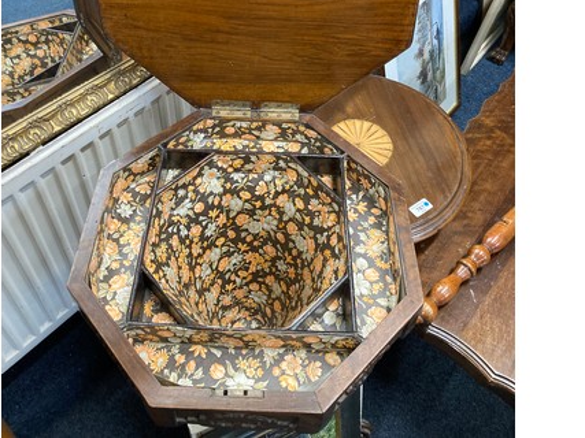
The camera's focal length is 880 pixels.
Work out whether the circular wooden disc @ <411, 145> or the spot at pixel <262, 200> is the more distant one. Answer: The more distant is the circular wooden disc @ <411, 145>.
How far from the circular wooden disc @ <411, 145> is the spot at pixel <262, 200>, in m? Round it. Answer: 0.3 metres or so.
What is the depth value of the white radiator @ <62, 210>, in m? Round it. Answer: Somewhere near 1.5 metres.
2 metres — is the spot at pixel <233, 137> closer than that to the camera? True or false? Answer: True.
